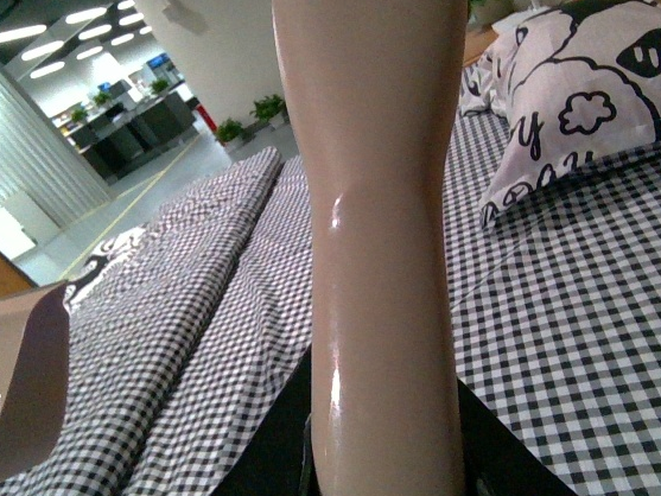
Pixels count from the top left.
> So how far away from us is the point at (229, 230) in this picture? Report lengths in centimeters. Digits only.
122.7
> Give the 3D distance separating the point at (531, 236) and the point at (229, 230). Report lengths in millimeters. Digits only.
774
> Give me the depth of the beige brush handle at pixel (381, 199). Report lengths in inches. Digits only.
3.0
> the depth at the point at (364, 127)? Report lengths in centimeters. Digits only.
8.1
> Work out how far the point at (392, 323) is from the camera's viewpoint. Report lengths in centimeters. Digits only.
6.9
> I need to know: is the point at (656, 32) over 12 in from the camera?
yep
